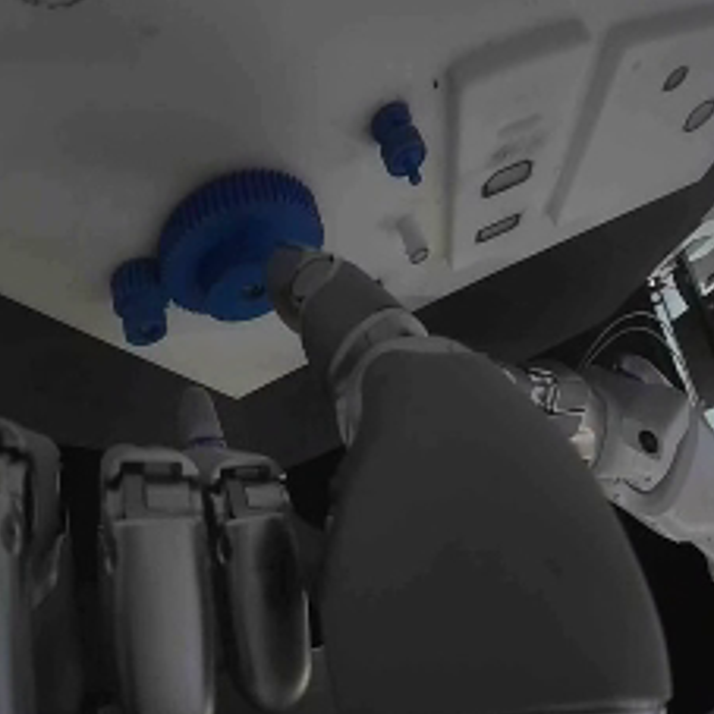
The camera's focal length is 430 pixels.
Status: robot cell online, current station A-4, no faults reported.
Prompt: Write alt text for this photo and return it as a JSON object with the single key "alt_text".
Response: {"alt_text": "A robotic hand reaching toward toothed parts on a pale panel, with raised rectangular plates to the right."}

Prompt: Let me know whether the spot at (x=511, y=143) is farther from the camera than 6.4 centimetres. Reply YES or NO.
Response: YES

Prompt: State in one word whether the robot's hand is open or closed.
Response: Open

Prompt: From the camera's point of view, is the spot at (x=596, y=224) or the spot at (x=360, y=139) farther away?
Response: the spot at (x=596, y=224)

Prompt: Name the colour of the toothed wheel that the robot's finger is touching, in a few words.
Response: Dark blue

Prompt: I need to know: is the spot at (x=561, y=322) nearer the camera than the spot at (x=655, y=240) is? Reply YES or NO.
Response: NO

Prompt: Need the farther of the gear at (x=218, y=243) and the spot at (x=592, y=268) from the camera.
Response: The spot at (x=592, y=268).

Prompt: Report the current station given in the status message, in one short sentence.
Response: The current station is A-4.

